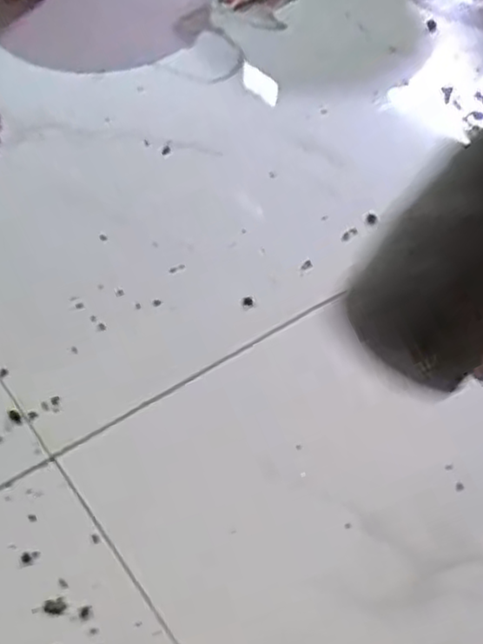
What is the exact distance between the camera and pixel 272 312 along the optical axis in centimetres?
61.3

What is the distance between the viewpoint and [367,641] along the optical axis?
434mm

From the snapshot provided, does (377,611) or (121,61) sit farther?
(121,61)

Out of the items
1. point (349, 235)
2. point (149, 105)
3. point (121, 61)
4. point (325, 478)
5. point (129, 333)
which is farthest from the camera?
point (121, 61)

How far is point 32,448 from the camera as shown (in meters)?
0.513

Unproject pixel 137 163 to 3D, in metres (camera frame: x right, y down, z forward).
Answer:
(-0.110, -0.164, 0.741)

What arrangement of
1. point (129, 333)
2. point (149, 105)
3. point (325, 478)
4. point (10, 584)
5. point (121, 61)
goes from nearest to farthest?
point (10, 584), point (325, 478), point (129, 333), point (149, 105), point (121, 61)

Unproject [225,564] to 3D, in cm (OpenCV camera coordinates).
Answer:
(-1.1, 16.5, 46.1)

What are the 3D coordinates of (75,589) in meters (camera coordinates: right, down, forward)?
(-0.111, 0.180, 0.444)

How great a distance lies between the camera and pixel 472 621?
1.471 feet

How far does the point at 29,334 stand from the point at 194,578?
256mm

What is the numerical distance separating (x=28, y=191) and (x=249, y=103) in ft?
0.893

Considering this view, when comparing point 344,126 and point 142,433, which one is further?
point 344,126

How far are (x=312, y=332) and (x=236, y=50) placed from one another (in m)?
0.436

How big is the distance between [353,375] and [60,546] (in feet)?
0.868

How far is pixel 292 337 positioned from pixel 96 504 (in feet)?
0.711

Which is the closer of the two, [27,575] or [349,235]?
[27,575]

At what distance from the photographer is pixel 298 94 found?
0.829 meters

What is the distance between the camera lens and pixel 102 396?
1.778ft

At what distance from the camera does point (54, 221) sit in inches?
26.37

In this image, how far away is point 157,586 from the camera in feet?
1.464

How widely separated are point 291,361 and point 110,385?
5.90 inches

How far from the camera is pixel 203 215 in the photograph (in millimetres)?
696
